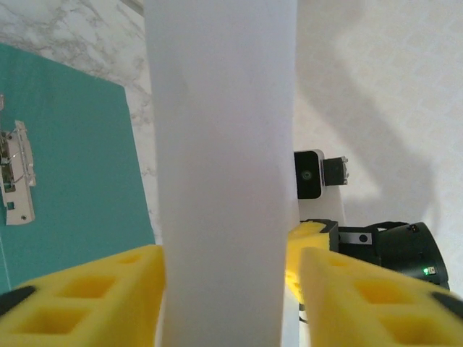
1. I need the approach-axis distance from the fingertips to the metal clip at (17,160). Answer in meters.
0.198 m
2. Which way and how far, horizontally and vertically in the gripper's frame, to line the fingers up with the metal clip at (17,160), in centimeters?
Left: 23.6 cm; down: 6.6 cm
